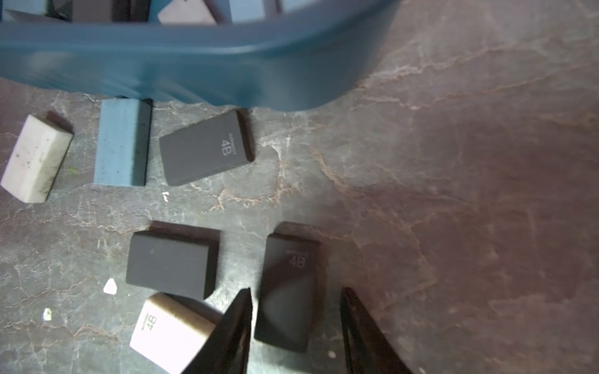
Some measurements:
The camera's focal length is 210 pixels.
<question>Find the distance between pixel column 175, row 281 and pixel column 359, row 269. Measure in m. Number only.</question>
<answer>0.089</answer>
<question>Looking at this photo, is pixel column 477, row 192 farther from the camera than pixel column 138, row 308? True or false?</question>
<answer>False</answer>
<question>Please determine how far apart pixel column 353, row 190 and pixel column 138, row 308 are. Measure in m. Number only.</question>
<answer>0.131</answer>
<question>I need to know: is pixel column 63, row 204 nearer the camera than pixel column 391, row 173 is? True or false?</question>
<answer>False</answer>
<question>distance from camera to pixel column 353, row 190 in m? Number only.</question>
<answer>0.100</answer>
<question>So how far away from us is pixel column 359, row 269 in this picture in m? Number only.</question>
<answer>0.097</answer>
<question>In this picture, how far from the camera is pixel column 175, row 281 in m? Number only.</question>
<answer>0.103</answer>
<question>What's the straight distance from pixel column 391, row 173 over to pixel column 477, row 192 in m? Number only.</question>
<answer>0.036</answer>
